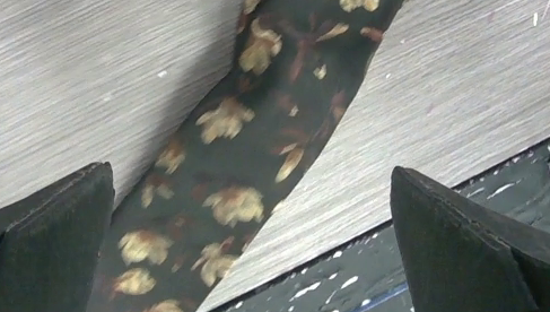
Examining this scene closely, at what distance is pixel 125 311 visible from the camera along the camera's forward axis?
1.039 feet

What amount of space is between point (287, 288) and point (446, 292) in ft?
0.89

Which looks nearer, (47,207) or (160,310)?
(47,207)

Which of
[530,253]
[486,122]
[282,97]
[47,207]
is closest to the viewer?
[530,253]

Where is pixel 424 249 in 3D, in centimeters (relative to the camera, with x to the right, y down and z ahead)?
(3.6, 2.3, 12.3)

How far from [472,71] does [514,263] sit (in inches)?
11.06

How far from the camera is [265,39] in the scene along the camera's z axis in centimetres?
23.8

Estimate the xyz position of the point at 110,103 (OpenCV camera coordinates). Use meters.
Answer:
(-0.096, -0.031, 0.279)

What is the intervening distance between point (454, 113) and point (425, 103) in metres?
0.03

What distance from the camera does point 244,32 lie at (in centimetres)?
25.0

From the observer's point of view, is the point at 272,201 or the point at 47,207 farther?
the point at 272,201

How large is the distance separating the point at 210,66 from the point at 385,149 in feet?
0.45

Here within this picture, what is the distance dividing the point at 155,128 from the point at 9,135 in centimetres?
8.2

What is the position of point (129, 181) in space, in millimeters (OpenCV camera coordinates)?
(-91, 16, 304)

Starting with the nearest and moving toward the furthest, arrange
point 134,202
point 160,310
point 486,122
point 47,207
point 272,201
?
1. point 47,207
2. point 272,201
3. point 134,202
4. point 160,310
5. point 486,122

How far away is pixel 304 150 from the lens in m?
0.25

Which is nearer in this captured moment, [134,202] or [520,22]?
[134,202]

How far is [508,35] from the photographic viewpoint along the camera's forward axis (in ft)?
1.08

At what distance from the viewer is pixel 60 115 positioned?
27.5 cm

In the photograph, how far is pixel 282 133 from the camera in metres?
0.25

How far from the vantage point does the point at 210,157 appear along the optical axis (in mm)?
263

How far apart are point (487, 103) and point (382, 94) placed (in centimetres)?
8.3

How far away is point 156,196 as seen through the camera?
0.28 metres
